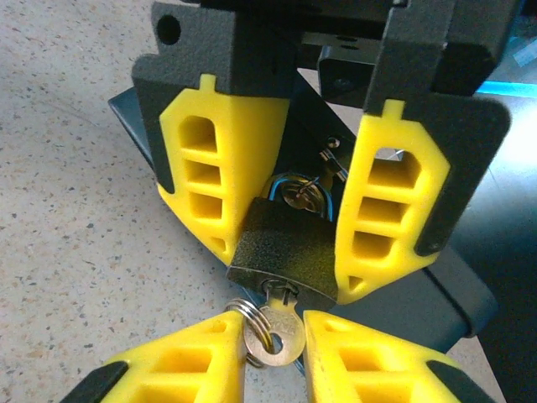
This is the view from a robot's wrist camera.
(1) Does the straight-line distance between the gripper's fingertips and the padlock at [281, 244] exceed 50mm? Return a boolean.
Solution: false
(2) From the padlock at [281, 244], in which camera directions and by how much does the key at [283, 337] lie? Left/right, up/down, forward/back please.
Solution: right 0mm; down 24mm; back 5mm
